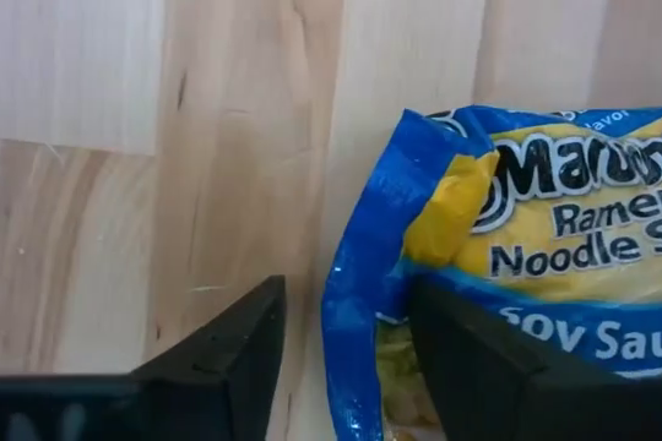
Left or right of the claw is the yellow-and-blue Maruchan packet at (553, 246)?
Answer:
right
In image space from the wrist cam, does the gripper go up or down toward the yellow-and-blue Maruchan packet at (553, 246)?
Answer:
up
